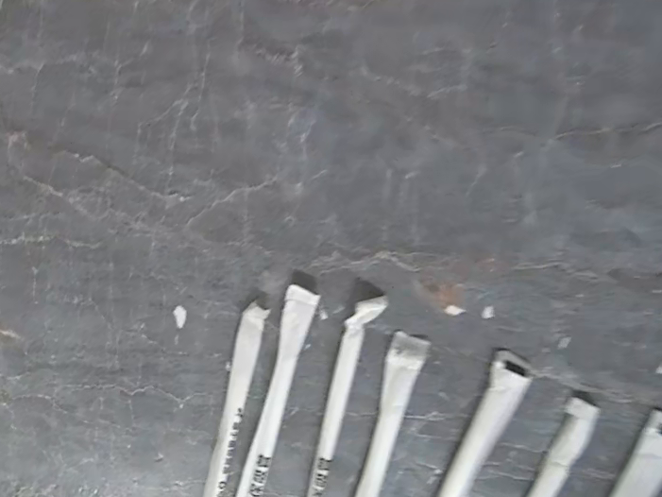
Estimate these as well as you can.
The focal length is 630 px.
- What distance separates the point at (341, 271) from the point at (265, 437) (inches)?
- 3.4 in
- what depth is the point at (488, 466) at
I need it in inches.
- 13.3 in
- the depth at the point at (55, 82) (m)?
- 0.309 m
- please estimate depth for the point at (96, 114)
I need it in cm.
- 31.2 cm
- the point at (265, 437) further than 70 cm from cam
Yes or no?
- no
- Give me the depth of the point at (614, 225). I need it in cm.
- 33.1 cm
